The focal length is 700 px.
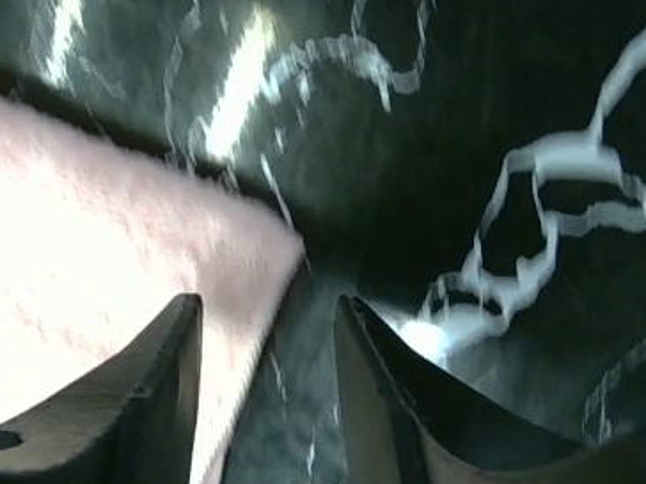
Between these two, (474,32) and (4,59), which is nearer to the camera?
(474,32)

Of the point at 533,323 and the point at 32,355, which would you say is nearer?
the point at 533,323

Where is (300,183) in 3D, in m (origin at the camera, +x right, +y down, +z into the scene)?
(-0.005, -0.013, 0.157)

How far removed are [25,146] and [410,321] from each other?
109 millimetres

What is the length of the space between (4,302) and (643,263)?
16.6cm

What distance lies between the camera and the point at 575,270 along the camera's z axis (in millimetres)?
143

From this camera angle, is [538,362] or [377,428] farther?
[538,362]

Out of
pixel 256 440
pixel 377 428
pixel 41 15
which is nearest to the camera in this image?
pixel 377 428

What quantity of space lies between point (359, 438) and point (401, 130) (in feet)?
0.209

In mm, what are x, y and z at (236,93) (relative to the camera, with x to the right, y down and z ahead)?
(-19, -34, 154)

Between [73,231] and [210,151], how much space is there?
49 mm

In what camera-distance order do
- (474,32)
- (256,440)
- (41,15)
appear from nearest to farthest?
1. (474,32)
2. (41,15)
3. (256,440)

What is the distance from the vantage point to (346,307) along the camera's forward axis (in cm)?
13.7

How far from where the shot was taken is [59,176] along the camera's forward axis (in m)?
0.178

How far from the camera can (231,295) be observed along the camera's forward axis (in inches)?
6.78

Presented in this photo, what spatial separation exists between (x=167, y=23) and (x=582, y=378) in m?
0.119

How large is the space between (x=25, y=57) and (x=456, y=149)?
11.0 cm

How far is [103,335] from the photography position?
0.626ft

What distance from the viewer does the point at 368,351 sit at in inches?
4.28

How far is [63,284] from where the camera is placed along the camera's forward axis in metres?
0.190

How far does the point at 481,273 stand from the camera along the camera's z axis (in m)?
0.150

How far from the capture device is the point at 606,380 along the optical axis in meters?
0.149

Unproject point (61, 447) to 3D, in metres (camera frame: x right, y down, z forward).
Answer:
(-0.027, 0.021, 0.070)
